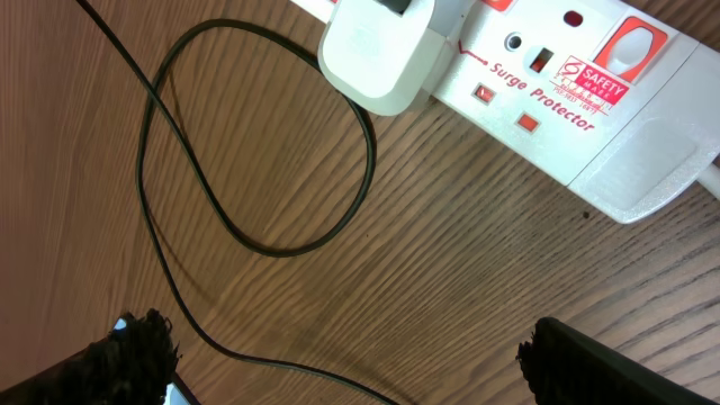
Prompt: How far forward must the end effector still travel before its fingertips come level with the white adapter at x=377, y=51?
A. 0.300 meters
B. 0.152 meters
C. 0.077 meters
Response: C. 0.077 meters

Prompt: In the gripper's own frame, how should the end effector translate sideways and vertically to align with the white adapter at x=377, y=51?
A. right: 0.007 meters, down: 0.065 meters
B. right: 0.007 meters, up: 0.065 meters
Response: B. right: 0.007 meters, up: 0.065 meters

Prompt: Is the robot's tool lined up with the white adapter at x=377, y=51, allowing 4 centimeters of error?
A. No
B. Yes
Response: A. No

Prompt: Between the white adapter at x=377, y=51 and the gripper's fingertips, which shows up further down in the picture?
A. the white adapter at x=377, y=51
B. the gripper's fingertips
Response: B. the gripper's fingertips

